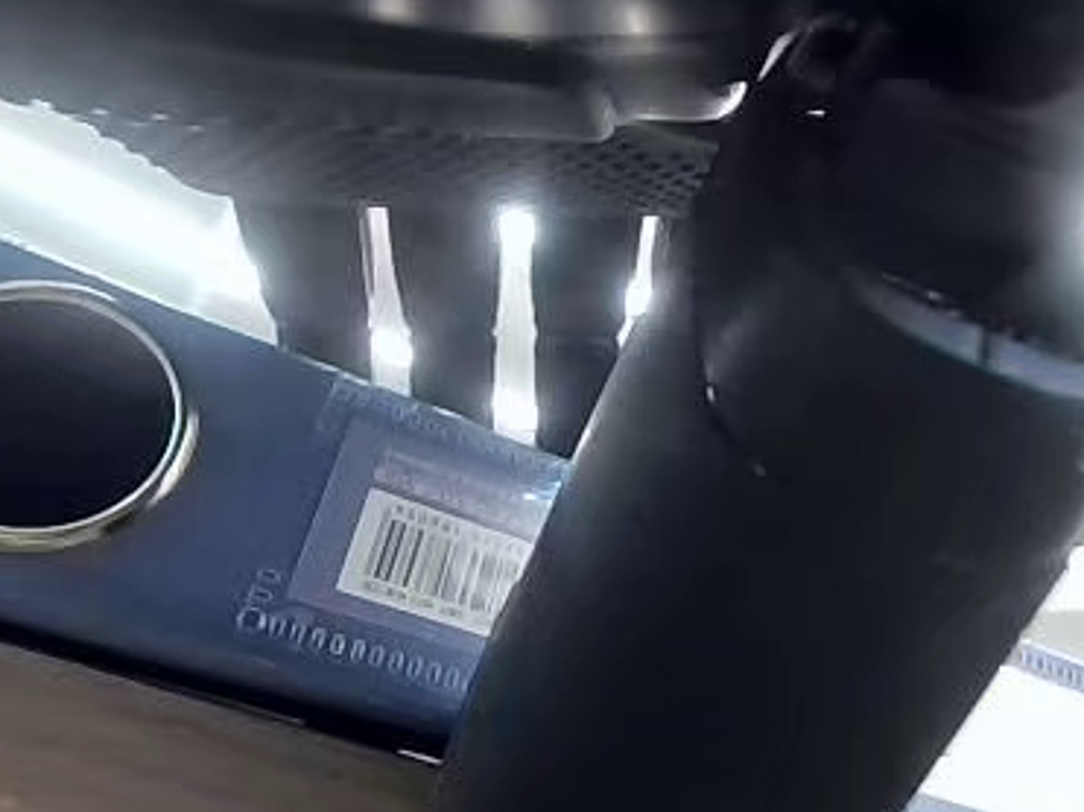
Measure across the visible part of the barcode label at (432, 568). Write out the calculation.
Actual span ~ 1.1 cm
Edges: (417, 616), (450, 516)
Span in pixels = sqrt((450 - 417)**2 + (616 - 516)**2) = 105 px
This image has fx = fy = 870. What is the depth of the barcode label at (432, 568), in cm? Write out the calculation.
Depth = focal length * actual span / span in pixels = 870 * 1.1 / 105 = 9.1 cm
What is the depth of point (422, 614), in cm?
9.4
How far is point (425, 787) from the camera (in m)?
0.111
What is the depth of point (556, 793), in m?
0.061
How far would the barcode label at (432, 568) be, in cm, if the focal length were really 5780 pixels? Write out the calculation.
Depth = focal length * actual span / span in pixels = 5780 * 1.1 / 105 = 60.6 cm
